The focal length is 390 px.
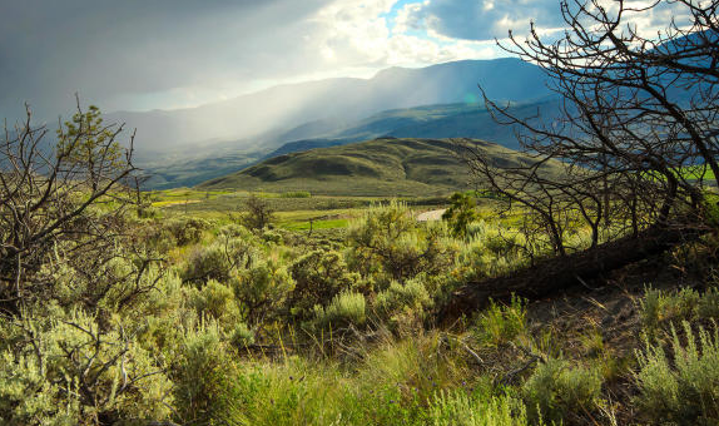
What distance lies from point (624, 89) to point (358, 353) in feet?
18.3

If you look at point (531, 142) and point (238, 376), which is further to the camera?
point (531, 142)

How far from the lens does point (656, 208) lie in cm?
566

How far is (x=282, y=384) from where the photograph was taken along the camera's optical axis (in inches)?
143

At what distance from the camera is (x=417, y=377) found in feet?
13.8

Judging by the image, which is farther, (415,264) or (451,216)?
(451,216)

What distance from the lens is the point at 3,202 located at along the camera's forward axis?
13.9 ft

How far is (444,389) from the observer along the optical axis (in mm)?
3971

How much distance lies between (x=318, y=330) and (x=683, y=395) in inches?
226

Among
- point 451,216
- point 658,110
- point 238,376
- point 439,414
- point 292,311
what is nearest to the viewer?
point 439,414

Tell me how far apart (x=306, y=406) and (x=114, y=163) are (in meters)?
3.35

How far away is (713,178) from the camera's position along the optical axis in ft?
19.5

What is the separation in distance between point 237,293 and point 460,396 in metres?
6.29

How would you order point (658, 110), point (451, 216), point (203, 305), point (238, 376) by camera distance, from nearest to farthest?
point (238, 376) → point (658, 110) → point (203, 305) → point (451, 216)

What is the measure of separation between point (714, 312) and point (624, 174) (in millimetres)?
2221

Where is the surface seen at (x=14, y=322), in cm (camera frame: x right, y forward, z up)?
(-360, 388, -114)

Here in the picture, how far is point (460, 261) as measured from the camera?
9531 mm

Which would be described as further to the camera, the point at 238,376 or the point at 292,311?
the point at 292,311

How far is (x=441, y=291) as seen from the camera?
7.54 m

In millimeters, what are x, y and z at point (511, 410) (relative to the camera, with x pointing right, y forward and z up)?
(1196, 3259, -1563)

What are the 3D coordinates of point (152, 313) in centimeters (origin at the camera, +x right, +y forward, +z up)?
(-318, 581, -153)

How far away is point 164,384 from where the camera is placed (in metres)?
3.61

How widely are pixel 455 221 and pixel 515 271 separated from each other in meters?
9.39
